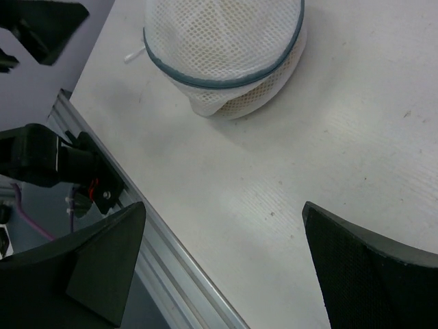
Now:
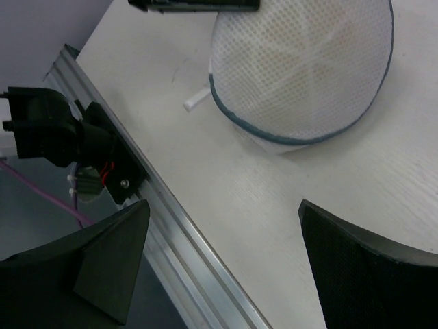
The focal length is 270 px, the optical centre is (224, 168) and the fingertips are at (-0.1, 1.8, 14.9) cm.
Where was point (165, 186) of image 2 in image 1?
[140, 194]
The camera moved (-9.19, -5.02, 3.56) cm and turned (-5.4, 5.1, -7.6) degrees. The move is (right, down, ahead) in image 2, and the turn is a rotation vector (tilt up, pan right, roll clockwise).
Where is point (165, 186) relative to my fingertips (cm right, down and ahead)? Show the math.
Match in image 1: (140, 194)
Lens distortion: small
With the camera's turn undone = (140, 194) rotated by (5.4, -5.1, 7.6) degrees = (112, 156)
Parallax in x = 112 - 165 = -53 px
Pixels from centre = 112 - 224 = -112 px
Depth = (focal length * move right - pixels from centre * move ahead) / parallax = (270 * (-9.19) - (-112) * 3.56) / (-53) = (-2481.3 - (-398.72)) / (-53) = -2082.58 / (-53) = 39.3 cm
Right of the camera = (x - centre x) * depth / focal length = (165 - 224) * 39.3 / 270 = -8.6 cm
Down from the camera = (y - centre y) * depth / focal length = (186 - 168) * 39.3 / 270 = 2.6 cm
From the fingertips = (right, down, depth) - fingertips = (-8.6, 2.6, 39.3) - (-0.1, 1.8, 14.9) = (-8.5, 0.8, 24.4) cm
Between the fingers? no
